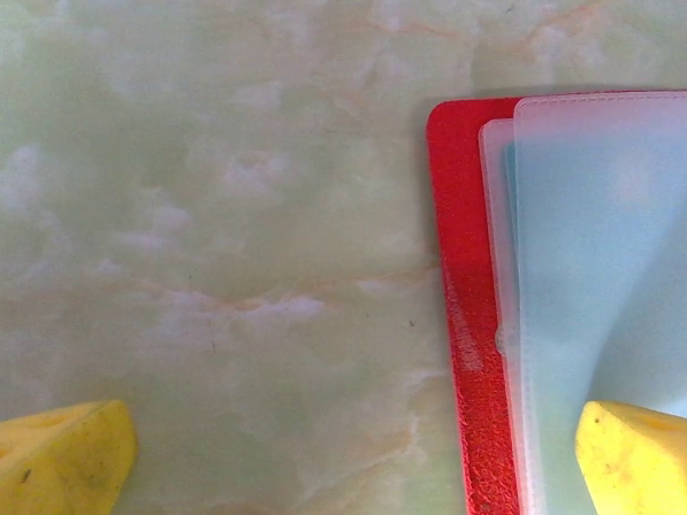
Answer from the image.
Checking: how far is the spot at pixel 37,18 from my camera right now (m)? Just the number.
0.101
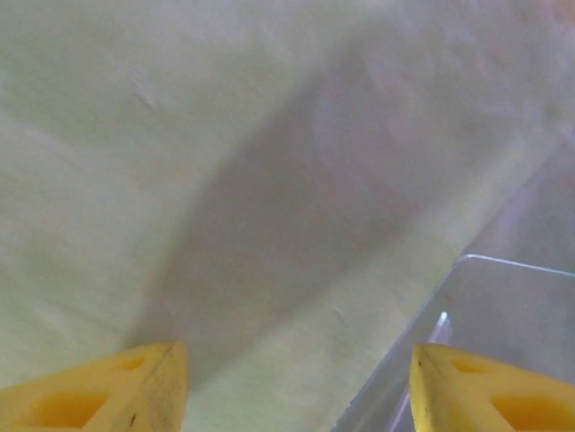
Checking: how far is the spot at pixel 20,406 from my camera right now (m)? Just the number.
0.066
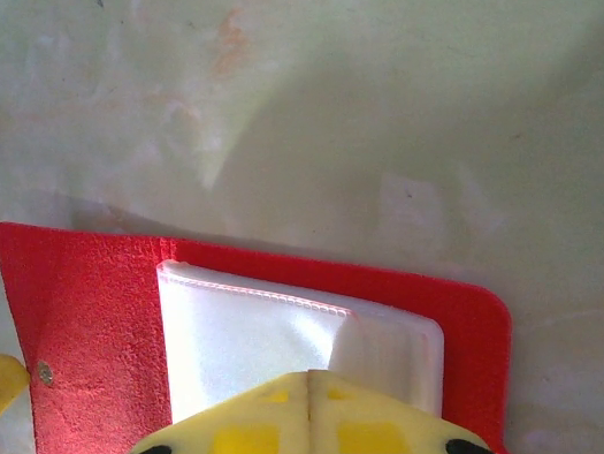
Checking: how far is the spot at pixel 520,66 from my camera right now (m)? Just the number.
0.073
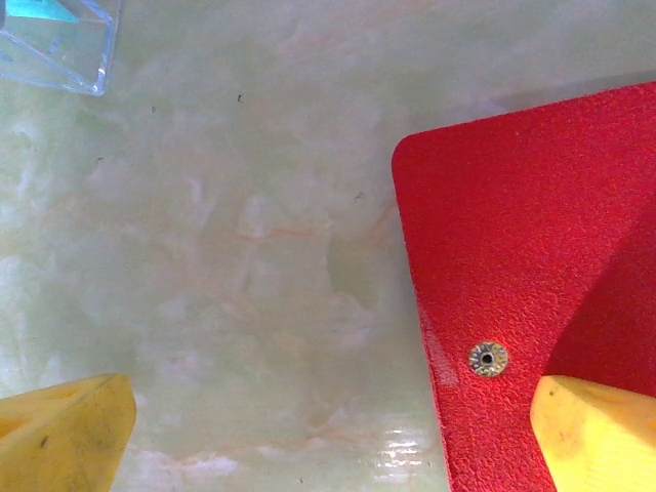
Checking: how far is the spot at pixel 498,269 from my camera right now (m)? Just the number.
0.091
